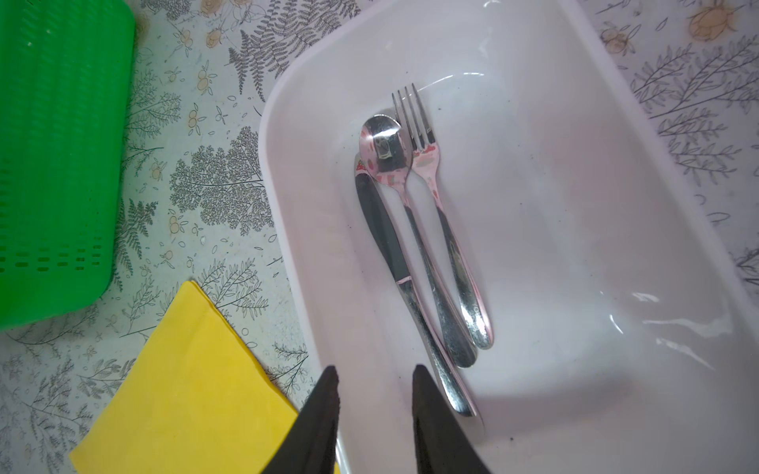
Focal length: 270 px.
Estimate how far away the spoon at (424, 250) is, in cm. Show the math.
Physical span ≈ 16.3 cm
Edges: (371, 117), (471, 365)
Span in the image = √((471 - 371)² + (365 - 117)²) = 267 px
Depth = focal length · physical span / span in the image = 270 · 16.3 / 267 = 16.5 cm
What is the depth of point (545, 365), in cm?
15.4
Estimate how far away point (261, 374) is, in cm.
20.6
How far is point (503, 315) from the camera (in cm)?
16.3
